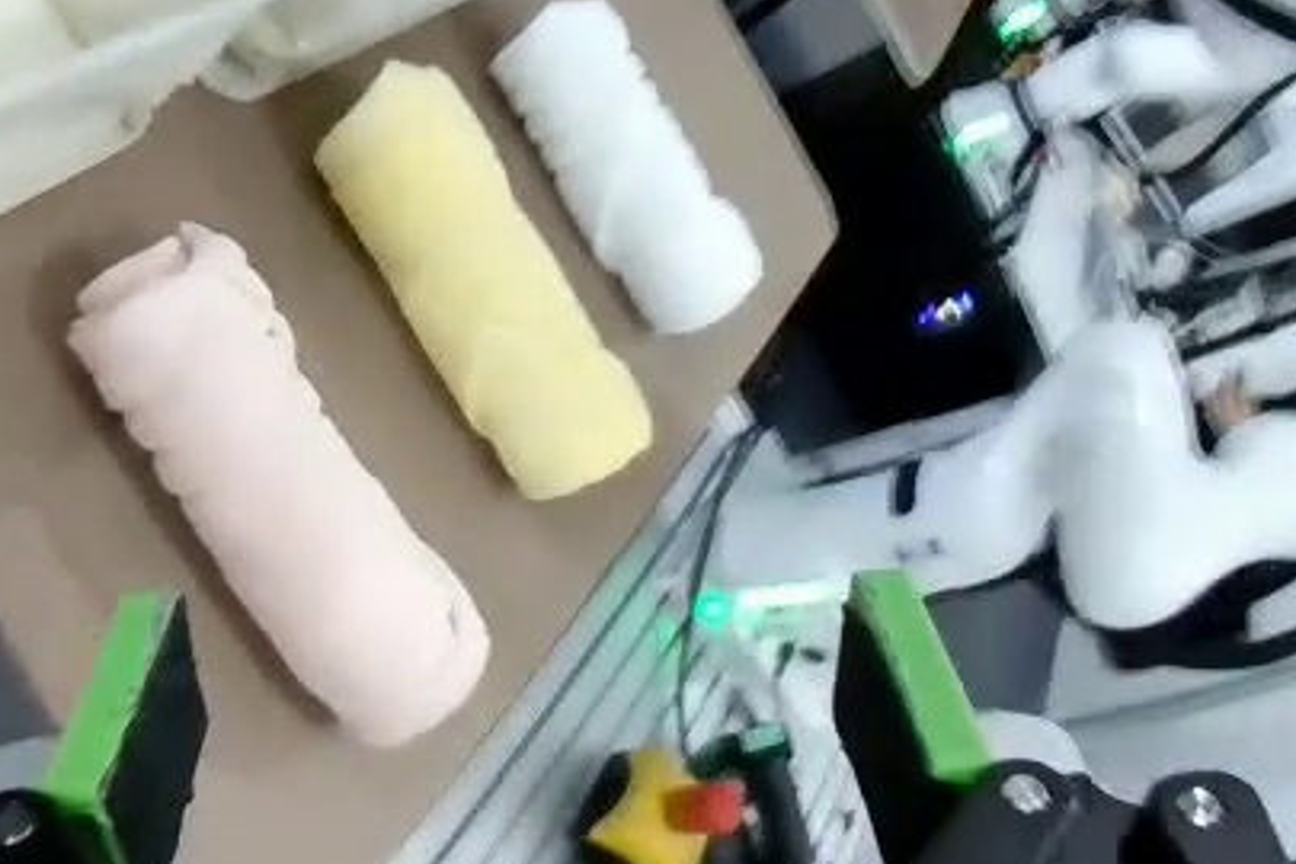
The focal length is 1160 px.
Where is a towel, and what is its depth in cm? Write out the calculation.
Location: (414, 168)
Edge pixels: (366, 92), (598, 479)
Apparent size = √((598 − 366)² + (479 − 92)²) = 451 px
Real size ≈ 21.4 cm
Depth = focal length × real size / apparent size = 1160 × 21.4 / 451 = 55.0 cm
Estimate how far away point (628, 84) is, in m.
0.671
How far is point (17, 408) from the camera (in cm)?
41.4
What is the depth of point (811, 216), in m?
0.974
